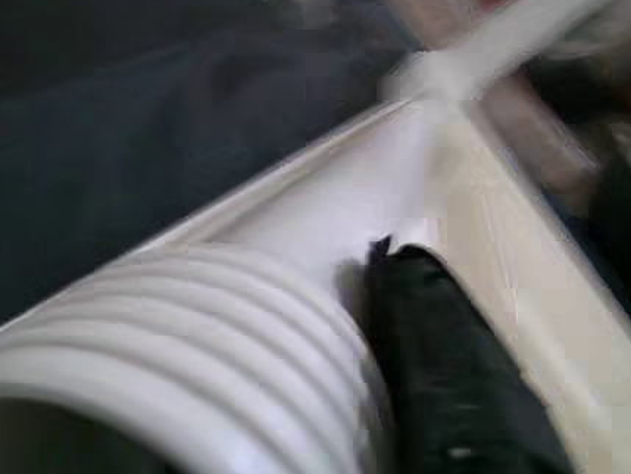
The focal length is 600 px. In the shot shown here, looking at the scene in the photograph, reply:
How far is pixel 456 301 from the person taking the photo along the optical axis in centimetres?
8.0

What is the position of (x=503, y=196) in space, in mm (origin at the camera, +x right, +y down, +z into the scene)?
(107, -23, 344)

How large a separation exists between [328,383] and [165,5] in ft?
0.794

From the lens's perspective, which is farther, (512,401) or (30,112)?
(30,112)

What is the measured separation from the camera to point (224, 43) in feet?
0.915

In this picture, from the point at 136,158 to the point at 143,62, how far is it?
5.0cm

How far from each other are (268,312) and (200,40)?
0.757 ft

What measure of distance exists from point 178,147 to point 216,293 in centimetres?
17.1

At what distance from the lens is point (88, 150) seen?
0.631 feet

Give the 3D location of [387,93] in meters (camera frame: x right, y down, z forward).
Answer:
(0.046, -0.093, 0.381)

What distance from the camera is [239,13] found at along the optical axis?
0.301 meters

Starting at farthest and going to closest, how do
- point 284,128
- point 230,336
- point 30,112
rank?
point 284,128, point 30,112, point 230,336

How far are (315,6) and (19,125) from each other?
243 millimetres

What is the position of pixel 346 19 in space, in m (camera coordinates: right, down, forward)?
(0.021, -0.147, 0.397)

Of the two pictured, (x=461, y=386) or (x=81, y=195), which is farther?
(x=81, y=195)

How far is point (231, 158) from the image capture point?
0.244 m

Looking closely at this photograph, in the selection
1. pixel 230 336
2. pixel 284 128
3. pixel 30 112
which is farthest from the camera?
pixel 284 128

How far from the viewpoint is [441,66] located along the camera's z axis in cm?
38.0

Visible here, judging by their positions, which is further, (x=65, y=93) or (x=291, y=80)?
(x=291, y=80)

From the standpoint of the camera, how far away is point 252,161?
0.831ft

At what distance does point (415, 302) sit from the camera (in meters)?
0.079

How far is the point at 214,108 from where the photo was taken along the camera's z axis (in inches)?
9.87
